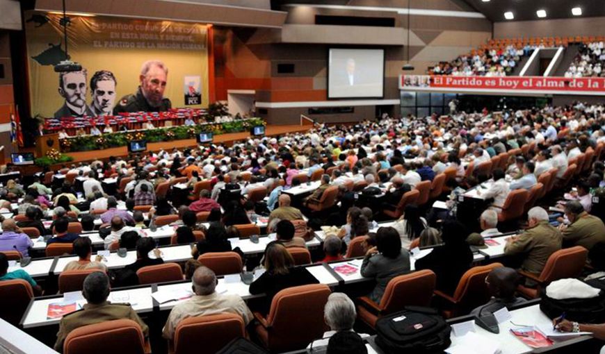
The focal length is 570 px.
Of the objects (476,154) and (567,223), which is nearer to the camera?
(567,223)

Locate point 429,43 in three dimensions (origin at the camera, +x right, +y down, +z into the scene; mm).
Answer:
(7213, -7609, 32125)

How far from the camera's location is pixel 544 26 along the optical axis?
31.8 meters

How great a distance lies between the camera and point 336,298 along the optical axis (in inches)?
151

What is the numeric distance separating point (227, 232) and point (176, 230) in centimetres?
67

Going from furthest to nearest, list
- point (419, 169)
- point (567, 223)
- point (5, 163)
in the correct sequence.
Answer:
point (5, 163), point (419, 169), point (567, 223)

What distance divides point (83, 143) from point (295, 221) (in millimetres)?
14766

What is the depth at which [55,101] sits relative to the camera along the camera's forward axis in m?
23.3

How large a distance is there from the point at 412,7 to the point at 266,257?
94.2ft

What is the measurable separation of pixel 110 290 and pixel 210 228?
1769mm

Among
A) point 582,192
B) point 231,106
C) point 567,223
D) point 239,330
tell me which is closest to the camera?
point 239,330

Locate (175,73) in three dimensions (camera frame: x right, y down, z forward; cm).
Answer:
(-614, -503, 2734)

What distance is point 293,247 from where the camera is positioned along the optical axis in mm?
6273

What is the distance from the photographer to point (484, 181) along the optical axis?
10102mm

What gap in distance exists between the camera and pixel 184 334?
159 inches

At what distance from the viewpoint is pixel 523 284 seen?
229 inches

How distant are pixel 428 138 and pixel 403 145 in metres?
1.10

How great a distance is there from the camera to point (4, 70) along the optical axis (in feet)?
62.7

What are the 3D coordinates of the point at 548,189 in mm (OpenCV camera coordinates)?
(4540, 238, 10438)

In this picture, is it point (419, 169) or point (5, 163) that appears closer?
point (419, 169)

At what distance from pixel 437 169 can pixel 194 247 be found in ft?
22.5

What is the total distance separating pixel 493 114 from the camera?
2359 centimetres

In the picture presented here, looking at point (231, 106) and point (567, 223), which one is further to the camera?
point (231, 106)
